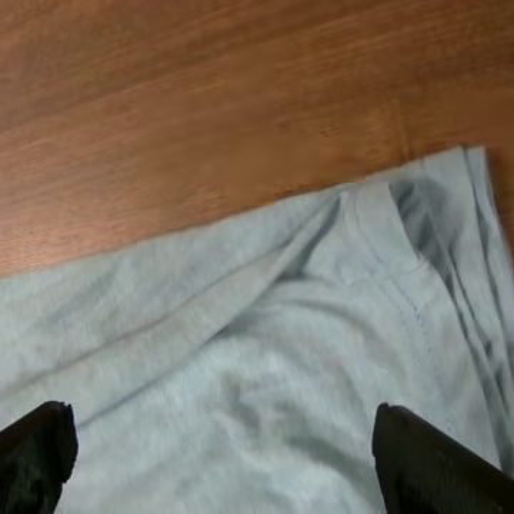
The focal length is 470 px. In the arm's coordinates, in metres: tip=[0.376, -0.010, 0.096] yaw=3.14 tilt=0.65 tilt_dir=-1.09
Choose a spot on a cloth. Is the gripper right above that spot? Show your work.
Cloth: at (202, 343)
Spot straight below the gripper: (310, 372)
Gap right in the image ≈ -0.050 m
Gap up in the image ≈ 0.011 m
Image right, in the arm's axes = (cos(yaw), sin(yaw)) = (cos(3.14), sin(3.14)) = (-1.000, 0.002)
Image up, in the arm's axes = (-sin(yaw), cos(yaw)) = (-0.002, -1.000)
Move = gap right × image right + gap up × image up = -0.050 × (-1.000, 0.002) + 0.011 × (-0.002, -1.000) = (0.050, -0.011) m
Target = tip + move = (0.376, -0.010) + (0.050, -0.011) = (0.426, -0.021) m
Length of the move = √(0.050² + (-0.011)²) = 0.051 m
Lined up (within 0.02 m)? 0.051 ≥ 0.02, so no
